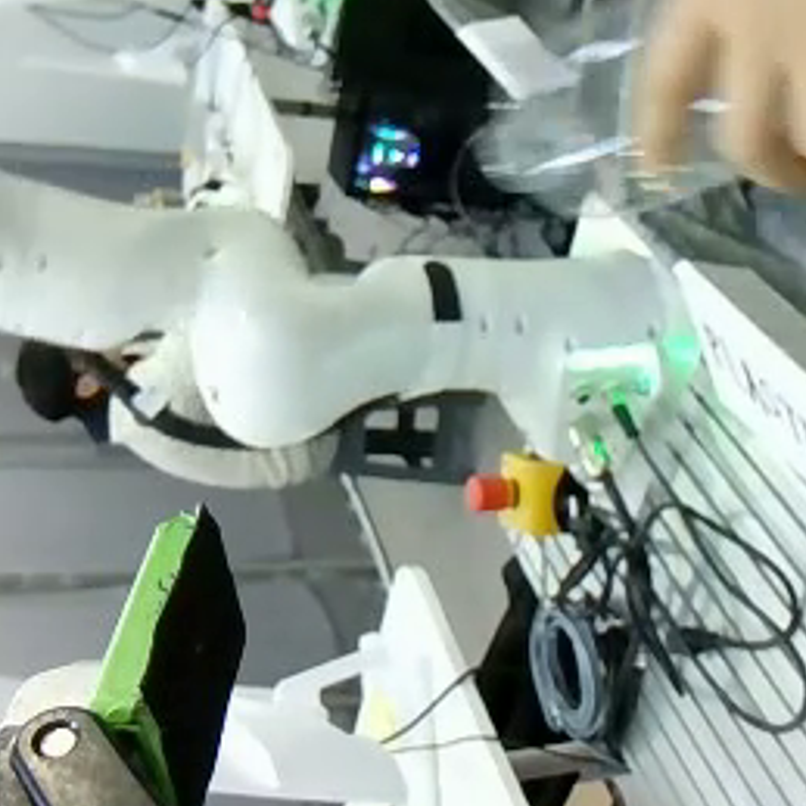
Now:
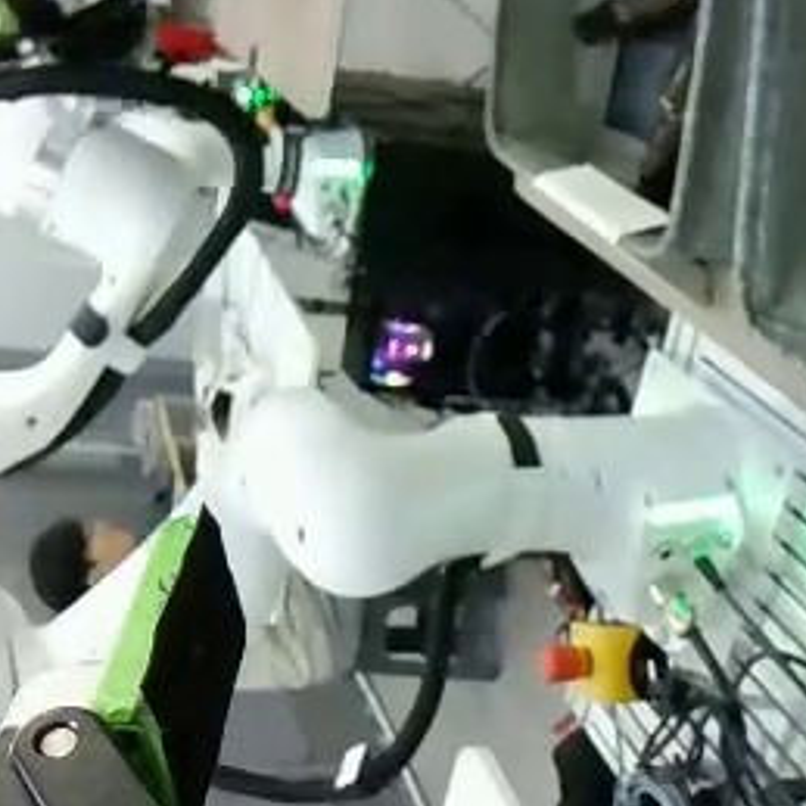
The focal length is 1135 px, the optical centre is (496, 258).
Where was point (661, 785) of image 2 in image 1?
[573, 621]
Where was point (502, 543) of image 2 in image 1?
[419, 384]
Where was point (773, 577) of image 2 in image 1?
[687, 426]
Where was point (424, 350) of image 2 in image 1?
[410, 157]
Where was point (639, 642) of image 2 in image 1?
[563, 478]
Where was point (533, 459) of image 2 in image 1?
[454, 308]
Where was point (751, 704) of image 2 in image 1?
[661, 549]
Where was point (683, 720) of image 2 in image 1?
[597, 558]
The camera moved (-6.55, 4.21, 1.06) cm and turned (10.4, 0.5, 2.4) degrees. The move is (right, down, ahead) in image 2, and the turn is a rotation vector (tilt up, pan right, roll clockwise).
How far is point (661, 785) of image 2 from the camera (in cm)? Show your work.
Same point in image 1: (573, 621)
Lens distortion: too large to triangulate
Estimated depth ≈ 90.0 cm
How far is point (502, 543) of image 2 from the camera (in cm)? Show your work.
Same point in image 1: (419, 384)
Lens distortion: small
Without the rotation = (419, 384) rotated by (-10.4, -0.5, -2.4) degrees = (416, 603)
Disparity in x = 416 - 502 = -86 px
Pixels from centre = 416 - 496 = -80 px
Depth = (focal length · move right - pixels from centre · move ahead) / disparity = (1135 · (-6.55) - (-80) · 1.06) / (-86) = (-7434.25 - (-84.8)) / (-86) = -7349.45 / (-86) = 85.5 cm
